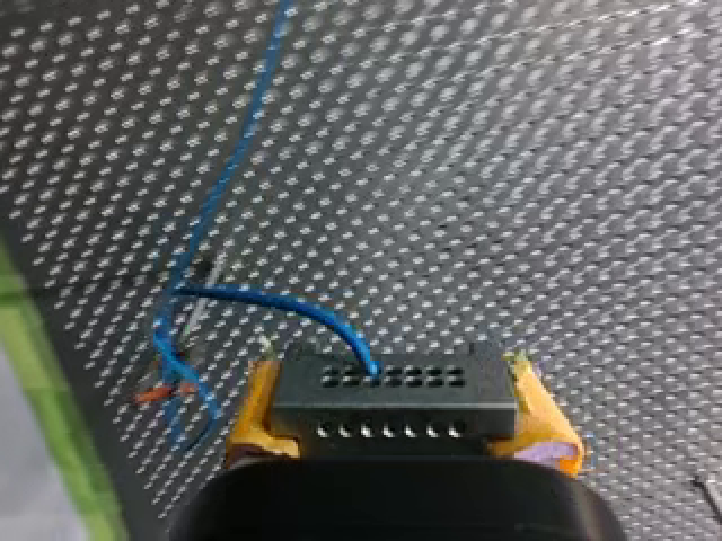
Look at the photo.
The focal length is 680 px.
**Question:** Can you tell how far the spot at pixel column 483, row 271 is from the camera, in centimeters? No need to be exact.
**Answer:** 53 cm.

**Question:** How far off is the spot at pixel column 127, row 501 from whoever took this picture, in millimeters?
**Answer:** 653 mm.

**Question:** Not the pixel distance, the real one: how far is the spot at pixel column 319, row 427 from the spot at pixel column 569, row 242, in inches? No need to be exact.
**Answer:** 17 in.

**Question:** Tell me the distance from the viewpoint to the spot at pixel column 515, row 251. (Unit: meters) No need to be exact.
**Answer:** 0.52 m.

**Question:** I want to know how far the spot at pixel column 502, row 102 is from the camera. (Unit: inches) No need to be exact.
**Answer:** 18 in.

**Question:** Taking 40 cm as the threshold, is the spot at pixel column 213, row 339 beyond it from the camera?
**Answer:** Yes.

